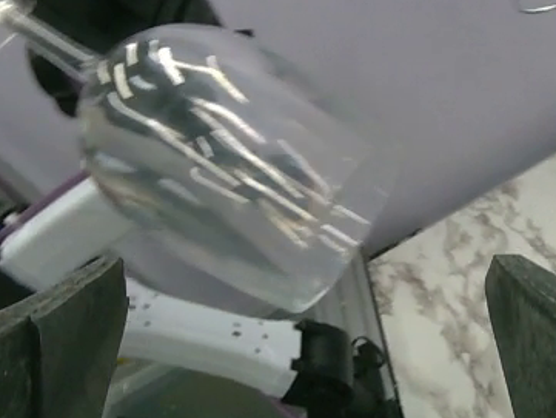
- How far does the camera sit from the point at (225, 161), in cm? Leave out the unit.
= 16.3
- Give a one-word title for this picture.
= Glass
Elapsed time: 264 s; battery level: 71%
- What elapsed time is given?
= The elapsed time is 264 s.
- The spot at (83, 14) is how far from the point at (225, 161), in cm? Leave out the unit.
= 15.5
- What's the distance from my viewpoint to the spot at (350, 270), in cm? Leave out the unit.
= 89.2
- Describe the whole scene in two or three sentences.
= A clear, shiny wine glass is tilted on its side in the upper part of the view, with its stem pointing to the upper left. Behind it are a pale greyish-purple surface, white and black mechanical parts, and a marble-patterned surface on the right. Dark gripper fingers show at the lower left and right edges.
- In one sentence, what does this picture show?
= It shows a close view of a transparent stemmed glass tilted between two dark gripper fingers, with white and black equipment and a marbled surface behind it.
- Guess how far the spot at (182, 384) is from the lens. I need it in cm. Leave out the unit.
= 95.8
